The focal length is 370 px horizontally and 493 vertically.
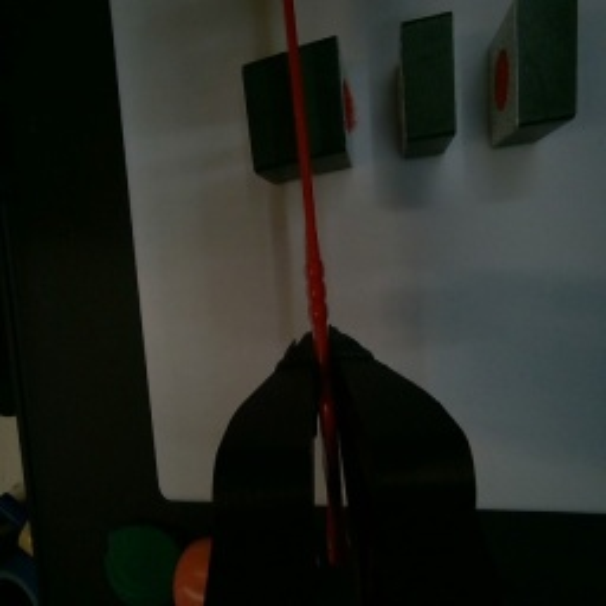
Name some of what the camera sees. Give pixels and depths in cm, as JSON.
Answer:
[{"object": "block", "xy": [271, 119], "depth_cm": 16.5}]

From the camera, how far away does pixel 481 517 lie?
7.74 inches

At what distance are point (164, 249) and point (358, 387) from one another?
0.173 m

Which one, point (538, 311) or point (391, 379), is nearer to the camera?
point (391, 379)

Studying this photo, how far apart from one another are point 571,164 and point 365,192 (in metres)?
0.098

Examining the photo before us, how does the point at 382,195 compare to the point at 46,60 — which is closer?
the point at 382,195

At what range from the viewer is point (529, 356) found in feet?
0.606

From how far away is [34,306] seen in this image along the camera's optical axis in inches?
10.11

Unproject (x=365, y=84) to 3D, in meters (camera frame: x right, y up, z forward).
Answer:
(0.031, 0.086, 0.192)

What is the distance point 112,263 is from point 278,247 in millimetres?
113

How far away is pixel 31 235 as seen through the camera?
0.252 meters

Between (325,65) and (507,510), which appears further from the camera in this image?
(507,510)

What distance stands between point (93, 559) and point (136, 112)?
0.766 feet

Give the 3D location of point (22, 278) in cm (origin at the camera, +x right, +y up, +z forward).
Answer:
(-19.9, 1.3, 25.7)

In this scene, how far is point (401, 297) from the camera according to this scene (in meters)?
0.197

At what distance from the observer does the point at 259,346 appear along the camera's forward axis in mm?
218

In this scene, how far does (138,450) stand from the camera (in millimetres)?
245

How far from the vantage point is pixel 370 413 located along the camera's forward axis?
0.274 feet
